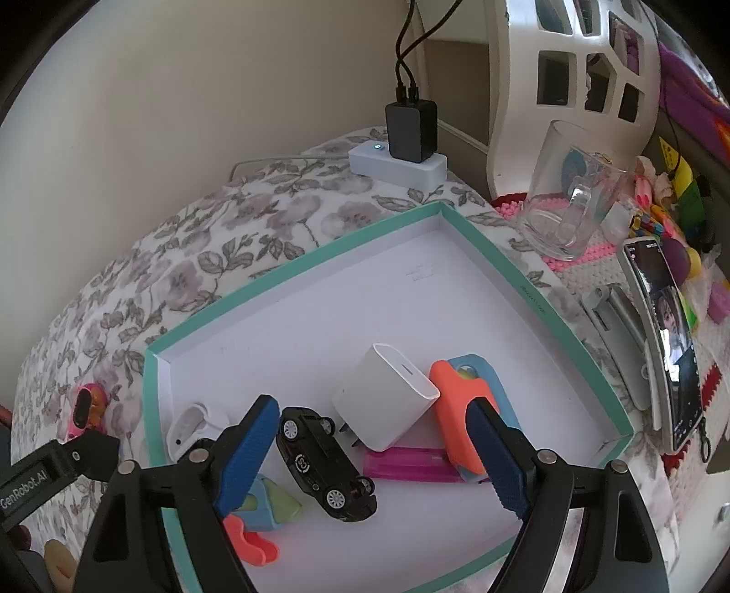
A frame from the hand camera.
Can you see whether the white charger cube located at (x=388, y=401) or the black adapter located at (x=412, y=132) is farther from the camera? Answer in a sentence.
Of the white charger cube located at (x=388, y=401) and the black adapter located at (x=412, y=132), the one farther from the camera is the black adapter.
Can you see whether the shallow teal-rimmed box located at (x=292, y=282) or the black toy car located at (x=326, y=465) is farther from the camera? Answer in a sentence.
Of the shallow teal-rimmed box located at (x=292, y=282) and the black toy car located at (x=326, y=465), the one farther from the camera is the shallow teal-rimmed box.
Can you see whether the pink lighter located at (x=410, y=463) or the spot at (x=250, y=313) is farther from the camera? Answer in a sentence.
Of the pink lighter located at (x=410, y=463) and the spot at (x=250, y=313), the one farther from the camera is the spot at (x=250, y=313).
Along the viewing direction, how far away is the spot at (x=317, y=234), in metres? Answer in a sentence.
From where the picture was taken, the spot at (x=317, y=234) is about 0.26 metres away.
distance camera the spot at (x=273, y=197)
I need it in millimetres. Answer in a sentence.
From where the picture was taken, the spot at (x=273, y=197) is about 314 millimetres away.
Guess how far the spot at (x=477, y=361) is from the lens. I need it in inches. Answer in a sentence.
Measured from the camera, the spot at (x=477, y=361) is 6 inches away.
